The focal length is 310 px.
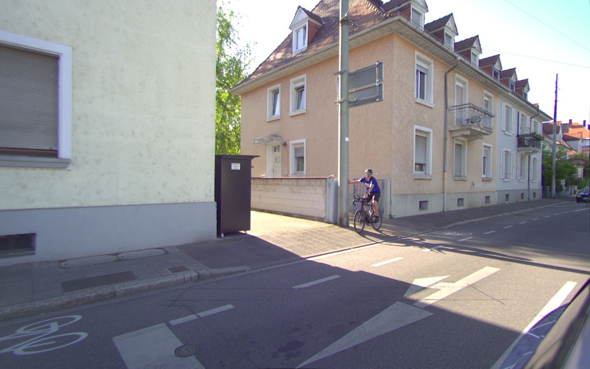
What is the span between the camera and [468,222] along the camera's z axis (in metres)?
11.7

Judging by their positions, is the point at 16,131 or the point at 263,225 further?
the point at 263,225

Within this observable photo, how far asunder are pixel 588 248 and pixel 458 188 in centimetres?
925

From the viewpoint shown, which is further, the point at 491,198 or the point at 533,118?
the point at 533,118

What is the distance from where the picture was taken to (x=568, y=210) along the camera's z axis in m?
17.4

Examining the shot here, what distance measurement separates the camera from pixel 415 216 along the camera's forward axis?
12.4 meters

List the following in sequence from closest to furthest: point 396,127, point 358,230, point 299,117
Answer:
point 358,230
point 396,127
point 299,117

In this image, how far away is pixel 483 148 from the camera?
18.4 metres

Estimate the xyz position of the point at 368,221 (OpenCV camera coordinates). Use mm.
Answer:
(2354, 1179, 9247)

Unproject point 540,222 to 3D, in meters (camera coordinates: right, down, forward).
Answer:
(9.83, 1.56, 12.00)

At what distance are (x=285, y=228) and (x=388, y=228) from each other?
3.37 metres

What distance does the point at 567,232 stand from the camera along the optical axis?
952 centimetres

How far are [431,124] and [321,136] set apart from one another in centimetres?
509

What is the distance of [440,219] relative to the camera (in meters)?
11.7

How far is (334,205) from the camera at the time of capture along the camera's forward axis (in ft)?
32.5

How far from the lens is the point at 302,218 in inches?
419

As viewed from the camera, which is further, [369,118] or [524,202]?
[524,202]

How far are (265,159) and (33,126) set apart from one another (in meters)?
13.9

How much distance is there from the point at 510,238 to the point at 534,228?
2.95 meters

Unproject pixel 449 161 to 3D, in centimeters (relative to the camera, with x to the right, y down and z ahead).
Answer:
(800, -95, 1541)

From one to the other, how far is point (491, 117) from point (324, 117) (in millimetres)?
12302

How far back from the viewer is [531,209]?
17217mm

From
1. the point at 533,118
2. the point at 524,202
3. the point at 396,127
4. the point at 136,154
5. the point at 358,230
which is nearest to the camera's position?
the point at 136,154
